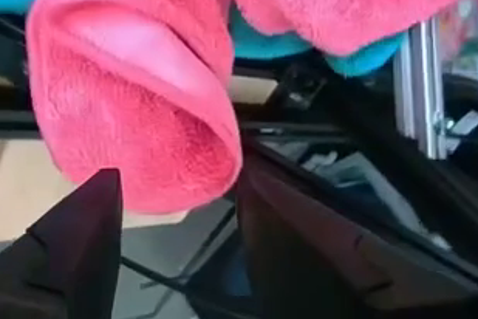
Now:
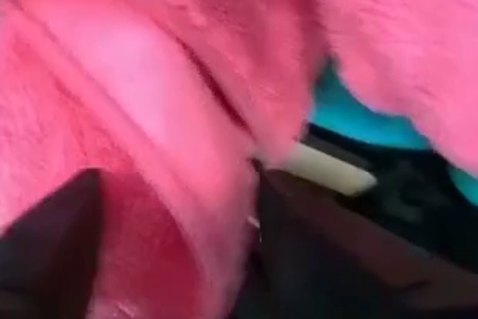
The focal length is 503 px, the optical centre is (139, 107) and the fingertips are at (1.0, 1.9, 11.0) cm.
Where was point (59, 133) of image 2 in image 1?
[103, 105]
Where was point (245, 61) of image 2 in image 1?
[197, 25]
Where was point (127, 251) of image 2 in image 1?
[173, 158]
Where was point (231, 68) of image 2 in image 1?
[193, 32]
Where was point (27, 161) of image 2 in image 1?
[91, 129]
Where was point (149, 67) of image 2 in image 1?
[156, 44]
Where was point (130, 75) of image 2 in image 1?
[148, 52]
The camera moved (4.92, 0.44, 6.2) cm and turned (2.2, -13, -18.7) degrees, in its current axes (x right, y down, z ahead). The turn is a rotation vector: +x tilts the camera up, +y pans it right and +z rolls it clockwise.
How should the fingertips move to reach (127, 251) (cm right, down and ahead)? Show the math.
In image 1: (173, 158)
Lens distortion: small
Corrected for the turn = (173, 158) rotated by (-2.2, 13, 18.7) degrees = (267, 207)
Parallax in x = 267 - 127 = 140 px
Pixels from centre = 267 - 139 = 128 px
Depth = (focal length × move right - pixels from centre × move ahead) / parallax = (503 × 4.92 - 128 × 6.2) / 140 = (2474.76 - 793.6) / 140 = 1681.16 / 140 = 12.0 cm
Right of the camera = (x - centre x) × depth / focal length = (127 - 139) × 12.0 / 503 = -0.3 cm
Down from the camera = (y - centre y) × depth / focal length = (251 - 107) × 12.0 / 503 = 3.4 cm
From the fingertips = (right, down, depth) - fingertips = (-0.3, 3.4, 12.0) - (1.0, 1.9, 11.0) = (-1.3, 1.5, 1.0) cm
Would the fingertips close on that exact spot? maybe
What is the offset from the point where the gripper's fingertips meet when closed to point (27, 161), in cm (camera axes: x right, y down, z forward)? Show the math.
In image 1: (91, 129)
Lens distortion: small
Corrected for the turn = (91, 129) rotated by (-2.2, 13, 18.7) degrees = (196, 150)
Parallax in x = 196 - 27 = 169 px
Pixels from centre = 196 - 139 = 57 px
Depth = (focal length × move right - pixels from centre × move ahead) / parallax = (503 × 4.92 - 57 × 6.2) / 169 = (2474.76 - 353.4) / 169 = 2121.36 / 169 = 12.6 cm
Right of the camera = (x - centre x) × depth / focal length = (27 - 139) × 12.6 / 503 = -2.8 cm
Down from the camera = (y - centre y) × depth / focal length = (161 - 107) × 12.6 / 503 = 1.4 cm
From the fingertips = (right, down, depth) - fingertips = (-2.8, 1.4, 12.6) - (1.0, 1.9, 11.0) = (-3.8, -0.5, 1.6) cm
Would the fingertips close on that exact spot? no
